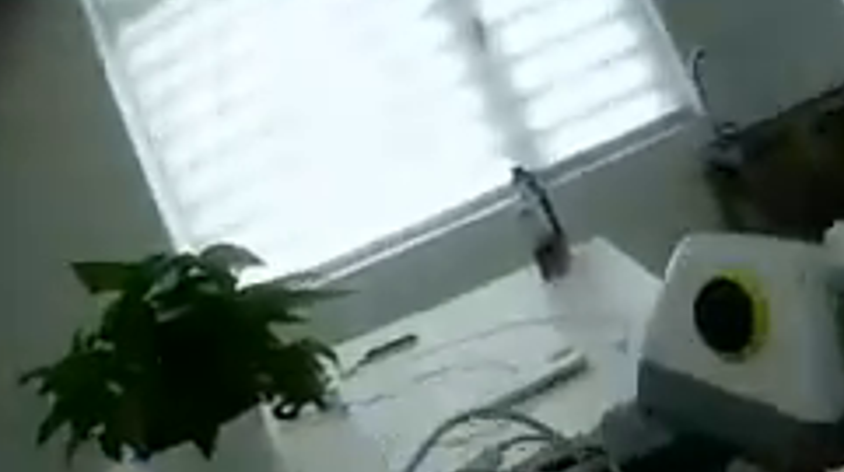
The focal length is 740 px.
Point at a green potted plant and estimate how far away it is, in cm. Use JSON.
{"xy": [194, 347], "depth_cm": 81.2}
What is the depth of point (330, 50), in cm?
246.0
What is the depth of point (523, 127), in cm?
238.8
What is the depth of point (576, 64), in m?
2.350
